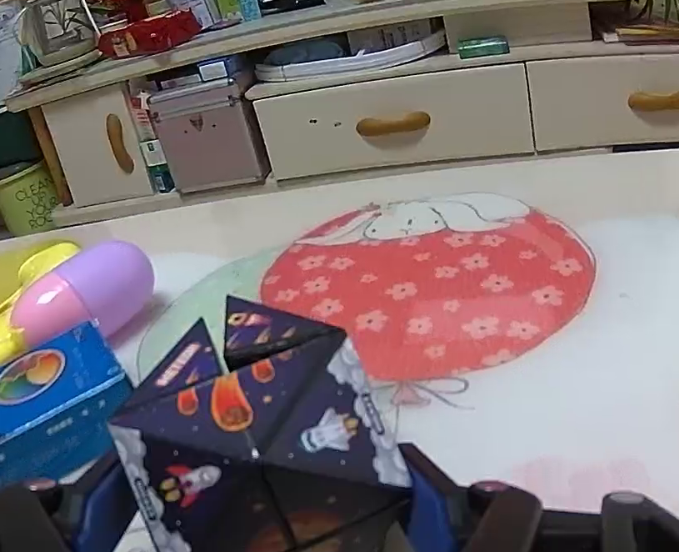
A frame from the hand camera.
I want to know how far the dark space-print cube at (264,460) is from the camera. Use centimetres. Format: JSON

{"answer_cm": 10.2}

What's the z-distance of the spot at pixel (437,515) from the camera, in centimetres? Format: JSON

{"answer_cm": 10.1}

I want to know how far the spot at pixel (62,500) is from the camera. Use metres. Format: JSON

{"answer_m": 0.093}

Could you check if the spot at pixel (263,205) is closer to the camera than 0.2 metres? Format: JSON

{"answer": false}

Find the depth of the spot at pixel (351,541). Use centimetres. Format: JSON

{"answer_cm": 11.2}

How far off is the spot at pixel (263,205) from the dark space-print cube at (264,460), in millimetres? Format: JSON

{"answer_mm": 270}

